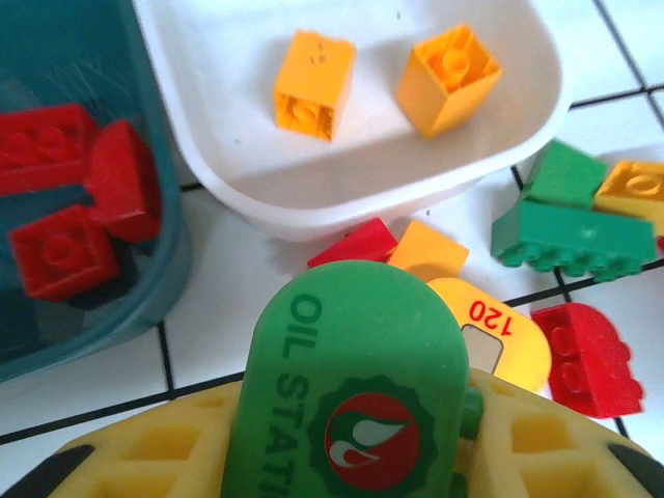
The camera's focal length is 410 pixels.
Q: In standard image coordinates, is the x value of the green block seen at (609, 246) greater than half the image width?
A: Yes.
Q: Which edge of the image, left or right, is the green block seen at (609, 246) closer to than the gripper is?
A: Right.
